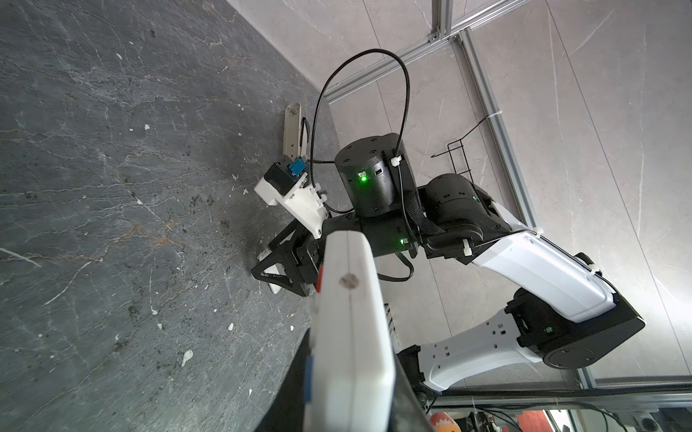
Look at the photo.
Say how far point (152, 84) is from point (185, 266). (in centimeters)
Approx. 19 cm.
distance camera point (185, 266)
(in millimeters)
Approx. 248 mm.
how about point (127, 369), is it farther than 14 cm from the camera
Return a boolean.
True
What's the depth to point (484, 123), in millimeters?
Approx. 731 mm.
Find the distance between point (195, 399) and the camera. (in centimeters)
Approx. 22 cm.
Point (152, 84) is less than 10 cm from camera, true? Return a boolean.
False
